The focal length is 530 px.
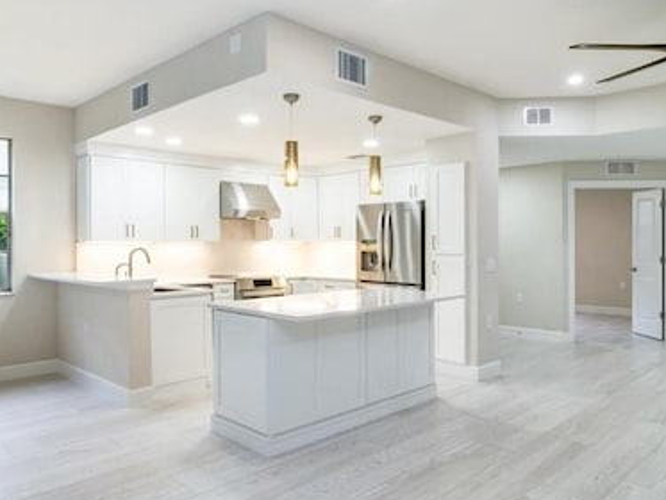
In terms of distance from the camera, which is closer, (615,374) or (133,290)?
(133,290)

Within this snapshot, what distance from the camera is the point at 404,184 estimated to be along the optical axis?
6189 mm

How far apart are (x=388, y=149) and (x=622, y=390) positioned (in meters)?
3.37

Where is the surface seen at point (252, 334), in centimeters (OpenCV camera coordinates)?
(-55, 58, 356)

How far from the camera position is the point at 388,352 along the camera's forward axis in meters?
4.27

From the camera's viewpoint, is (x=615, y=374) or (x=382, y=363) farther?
(x=615, y=374)

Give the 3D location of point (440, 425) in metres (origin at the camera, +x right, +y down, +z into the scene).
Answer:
(0.79, 1.31, 4.00)

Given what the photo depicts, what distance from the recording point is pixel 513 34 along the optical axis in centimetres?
386

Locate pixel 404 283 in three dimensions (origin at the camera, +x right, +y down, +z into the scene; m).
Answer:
(0.78, 0.37, 5.94)

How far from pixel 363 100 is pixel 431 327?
6.71 feet

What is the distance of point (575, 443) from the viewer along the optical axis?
12.2ft

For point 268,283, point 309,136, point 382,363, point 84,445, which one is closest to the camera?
point 84,445

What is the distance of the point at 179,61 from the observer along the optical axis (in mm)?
4030

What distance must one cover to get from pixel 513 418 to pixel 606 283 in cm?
701

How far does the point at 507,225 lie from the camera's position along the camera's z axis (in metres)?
8.03

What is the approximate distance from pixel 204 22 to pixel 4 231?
333 cm

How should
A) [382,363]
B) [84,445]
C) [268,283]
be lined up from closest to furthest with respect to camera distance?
1. [84,445]
2. [382,363]
3. [268,283]

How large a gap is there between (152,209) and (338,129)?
7.44ft

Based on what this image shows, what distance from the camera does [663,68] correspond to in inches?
184

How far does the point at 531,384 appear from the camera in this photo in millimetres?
5209

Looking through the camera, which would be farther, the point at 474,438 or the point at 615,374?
the point at 615,374

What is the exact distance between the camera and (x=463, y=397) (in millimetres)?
4751

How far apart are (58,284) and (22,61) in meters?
2.34
